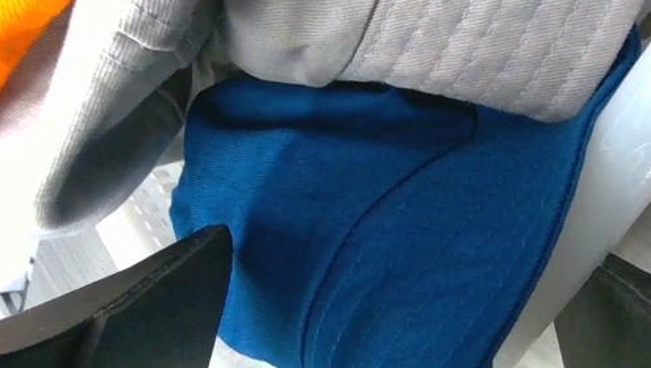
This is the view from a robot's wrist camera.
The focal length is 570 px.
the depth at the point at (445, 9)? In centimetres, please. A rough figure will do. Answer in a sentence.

From the lens, the point at (445, 9) is about 10 centimetres away.

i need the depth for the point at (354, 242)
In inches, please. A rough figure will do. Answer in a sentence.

Along the camera's viewing axis, the point at (354, 242) is 5 inches out.

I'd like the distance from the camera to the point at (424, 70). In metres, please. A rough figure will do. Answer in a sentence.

From the lens, the point at (424, 70) is about 0.11 metres away.

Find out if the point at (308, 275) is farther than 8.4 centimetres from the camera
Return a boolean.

true

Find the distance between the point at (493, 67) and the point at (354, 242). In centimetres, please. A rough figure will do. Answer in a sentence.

From the point at (493, 67) to the point at (354, 242) it is 5 centimetres.

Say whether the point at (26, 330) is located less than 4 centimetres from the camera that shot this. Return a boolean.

false

